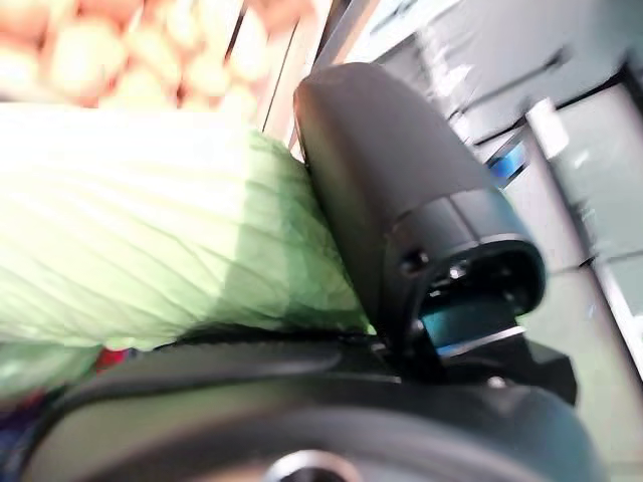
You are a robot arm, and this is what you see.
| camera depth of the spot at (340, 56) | 473mm |
